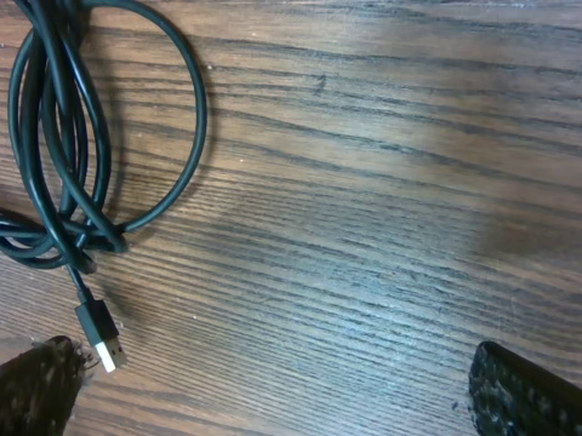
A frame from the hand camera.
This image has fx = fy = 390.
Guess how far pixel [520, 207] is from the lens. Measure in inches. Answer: 4 in
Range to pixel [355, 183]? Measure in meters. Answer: 0.12 m
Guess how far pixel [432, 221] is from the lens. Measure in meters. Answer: 0.12 m
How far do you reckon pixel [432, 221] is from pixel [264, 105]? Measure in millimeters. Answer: 62 mm
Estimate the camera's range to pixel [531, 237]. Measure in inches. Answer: 4 in
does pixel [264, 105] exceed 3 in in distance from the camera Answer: yes
